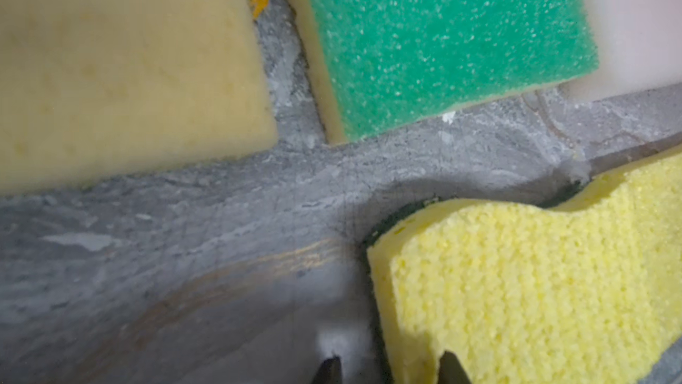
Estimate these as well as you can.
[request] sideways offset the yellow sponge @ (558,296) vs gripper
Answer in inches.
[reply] Right 2.2 inches
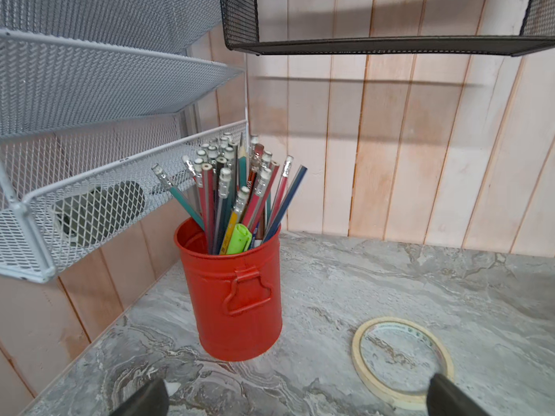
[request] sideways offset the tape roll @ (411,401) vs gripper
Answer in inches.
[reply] Right 3.8 inches
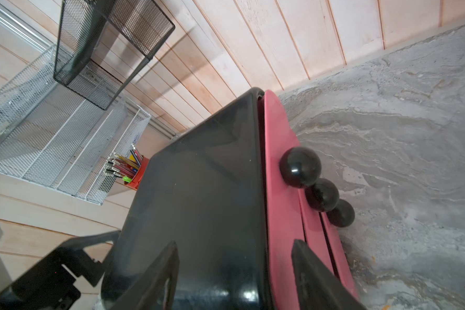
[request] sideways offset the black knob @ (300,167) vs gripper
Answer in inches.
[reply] Right 1.9 inches
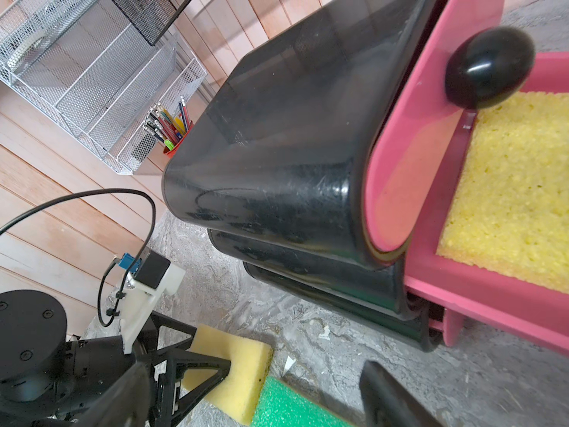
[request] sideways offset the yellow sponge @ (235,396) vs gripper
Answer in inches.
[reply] Left 0.9 inches
